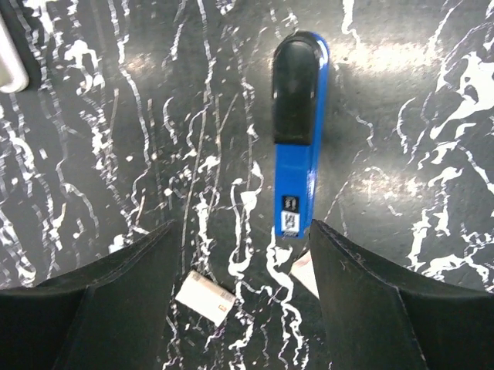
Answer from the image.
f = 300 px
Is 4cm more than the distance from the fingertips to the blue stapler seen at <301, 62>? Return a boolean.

false

